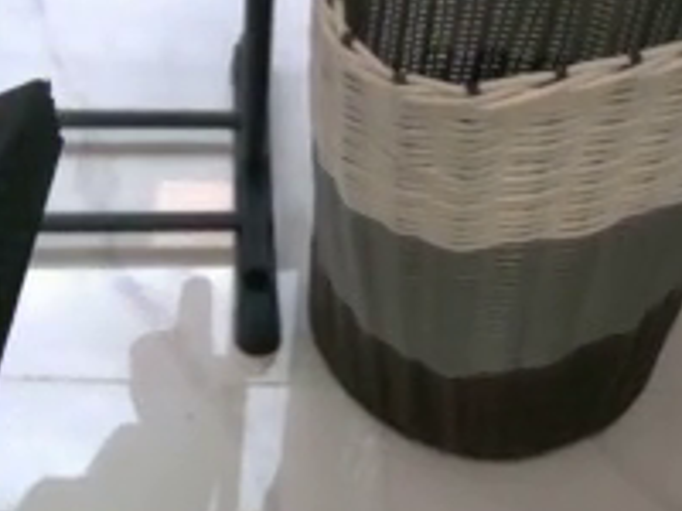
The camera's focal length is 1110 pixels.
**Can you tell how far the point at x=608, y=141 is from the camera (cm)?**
64.7 centimeters

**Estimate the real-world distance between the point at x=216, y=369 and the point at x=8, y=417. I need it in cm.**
17.8 centimeters

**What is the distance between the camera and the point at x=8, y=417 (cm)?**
93.8 centimeters

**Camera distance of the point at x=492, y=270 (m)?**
0.750 meters

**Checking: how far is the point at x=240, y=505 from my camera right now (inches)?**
36.4 inches

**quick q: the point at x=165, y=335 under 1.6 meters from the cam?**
yes

